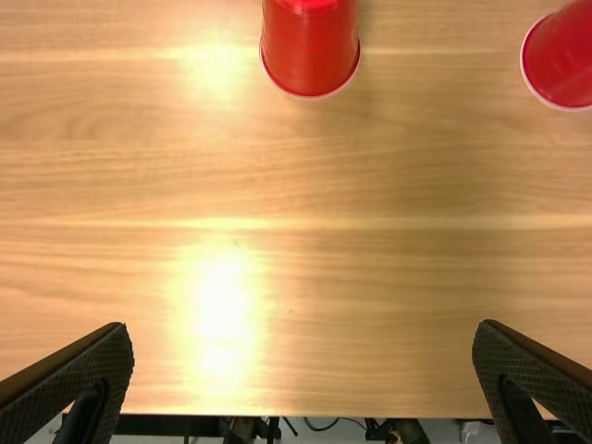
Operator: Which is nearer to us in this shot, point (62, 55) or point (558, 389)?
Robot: point (558, 389)
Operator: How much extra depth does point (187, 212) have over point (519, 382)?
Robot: 275mm
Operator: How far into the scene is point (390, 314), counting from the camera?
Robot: 336mm
